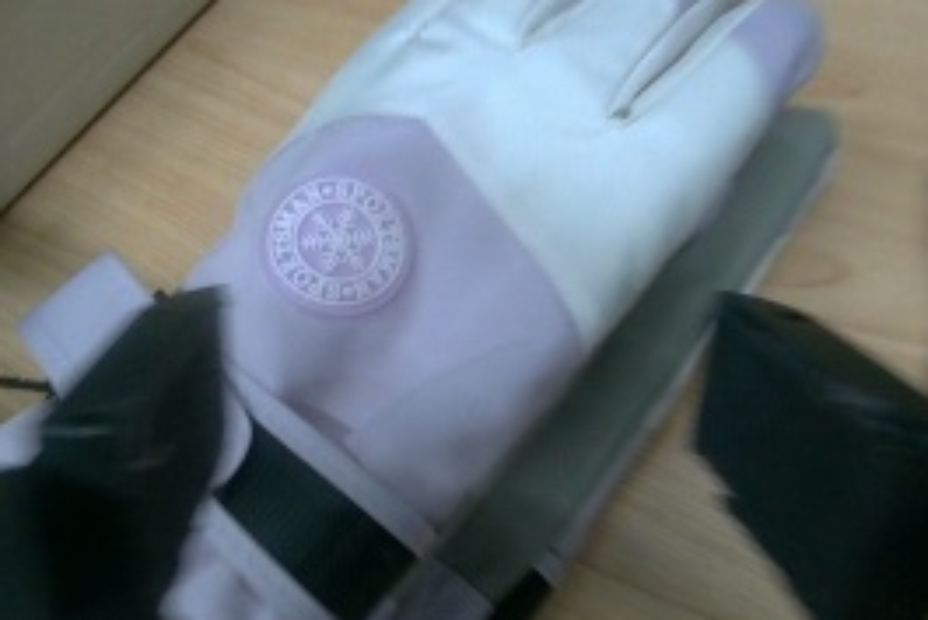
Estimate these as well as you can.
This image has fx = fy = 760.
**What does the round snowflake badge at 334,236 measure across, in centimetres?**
Looks like 2.8 centimetres.

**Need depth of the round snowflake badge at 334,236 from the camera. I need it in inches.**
I'd estimate 5.8 inches.

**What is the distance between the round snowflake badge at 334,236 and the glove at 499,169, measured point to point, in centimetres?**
About 3.6 centimetres apart.

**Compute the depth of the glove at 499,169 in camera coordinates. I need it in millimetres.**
Maybe 154 millimetres.

